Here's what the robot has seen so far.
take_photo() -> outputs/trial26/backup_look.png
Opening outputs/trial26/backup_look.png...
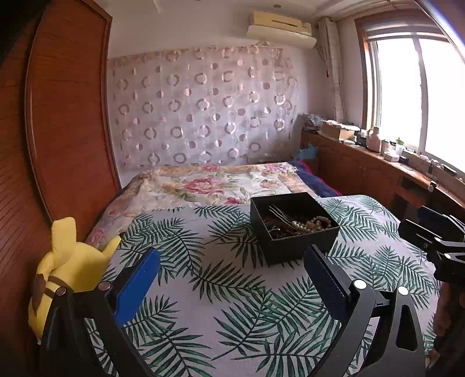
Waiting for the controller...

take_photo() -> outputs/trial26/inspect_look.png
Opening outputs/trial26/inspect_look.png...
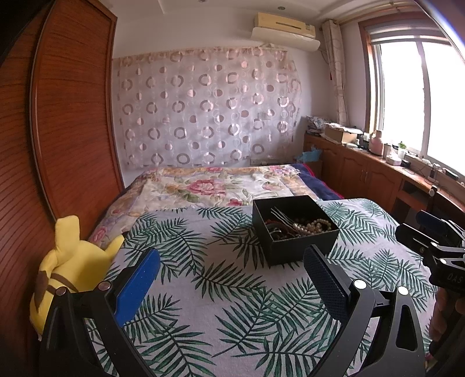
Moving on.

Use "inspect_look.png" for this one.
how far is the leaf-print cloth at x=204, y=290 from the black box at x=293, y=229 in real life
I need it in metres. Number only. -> 0.19
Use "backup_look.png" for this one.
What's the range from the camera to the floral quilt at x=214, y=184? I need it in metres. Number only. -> 1.24
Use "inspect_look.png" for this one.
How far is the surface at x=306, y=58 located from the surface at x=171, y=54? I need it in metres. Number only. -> 1.69
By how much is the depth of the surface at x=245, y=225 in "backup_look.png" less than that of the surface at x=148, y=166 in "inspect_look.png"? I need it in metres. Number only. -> 1.69
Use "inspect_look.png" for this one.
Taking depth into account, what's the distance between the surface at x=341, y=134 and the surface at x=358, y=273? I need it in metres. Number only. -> 1.74
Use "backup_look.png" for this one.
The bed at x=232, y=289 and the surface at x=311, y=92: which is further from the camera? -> surface at x=311, y=92
